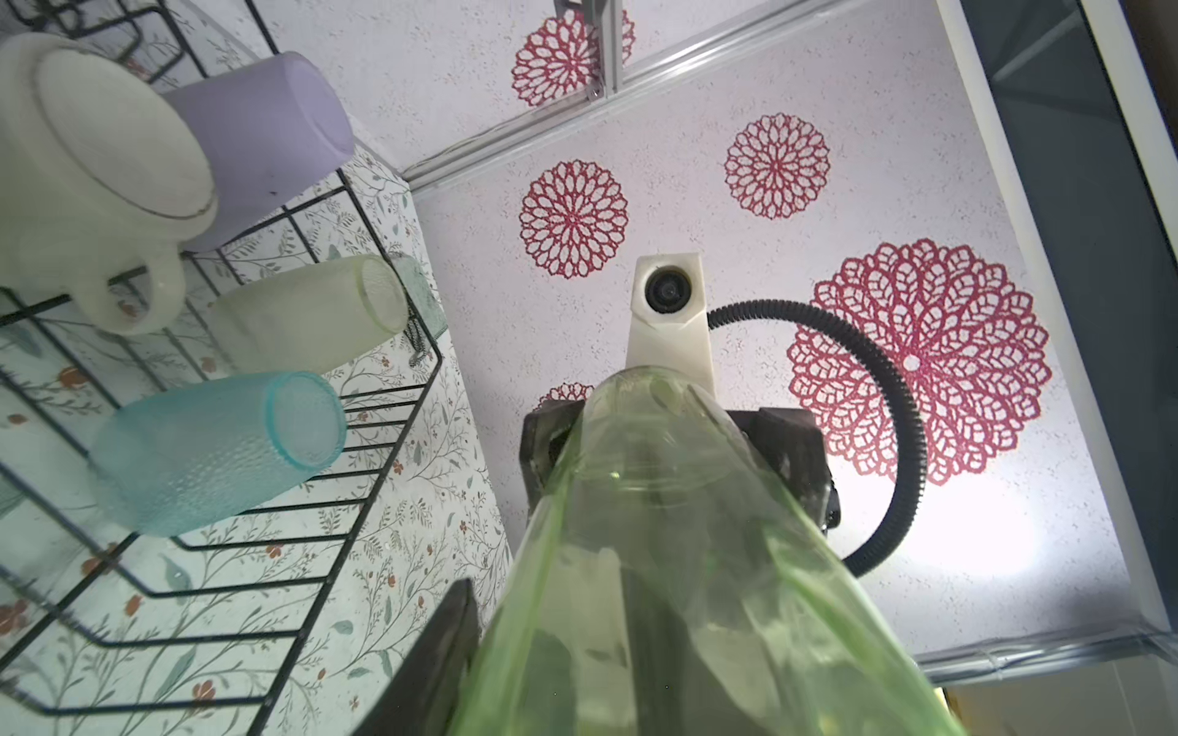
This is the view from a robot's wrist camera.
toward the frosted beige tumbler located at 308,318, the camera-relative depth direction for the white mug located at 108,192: farther
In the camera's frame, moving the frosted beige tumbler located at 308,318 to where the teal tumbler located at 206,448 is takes 0.002 metres left, 0.068 metres down and 0.081 metres back.
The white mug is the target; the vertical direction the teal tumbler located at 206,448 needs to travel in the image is up.
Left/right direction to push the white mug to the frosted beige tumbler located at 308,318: right.
